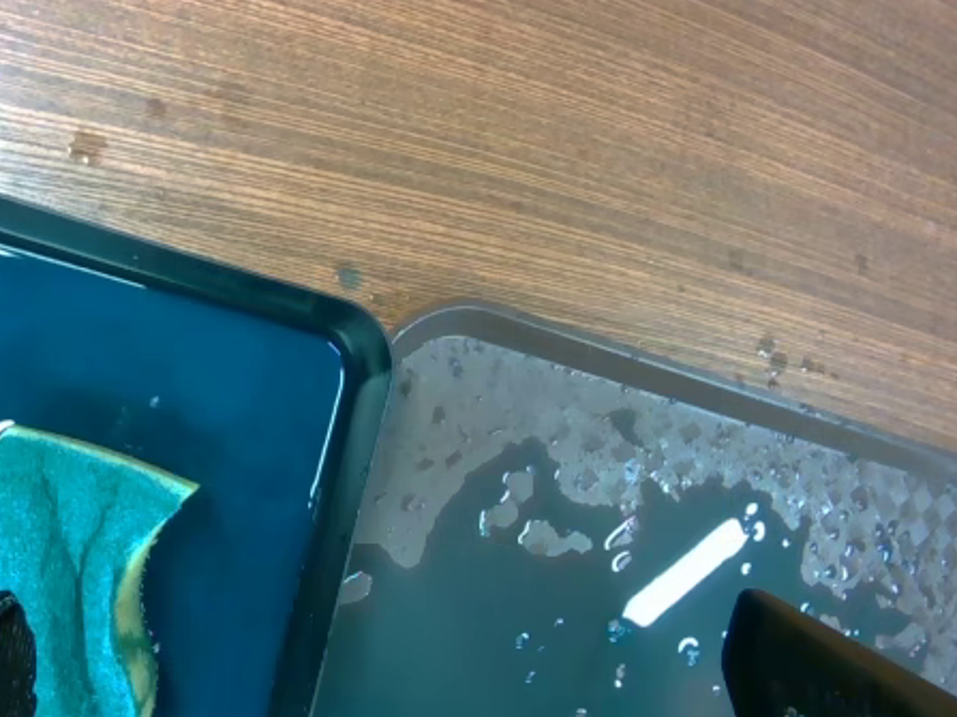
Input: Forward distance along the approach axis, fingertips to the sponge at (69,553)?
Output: 4.2 inches.
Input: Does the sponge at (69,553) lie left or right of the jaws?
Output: Left.
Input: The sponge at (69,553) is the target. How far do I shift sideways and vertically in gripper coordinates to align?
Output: Left by 4.0 inches and down by 3.0 inches.
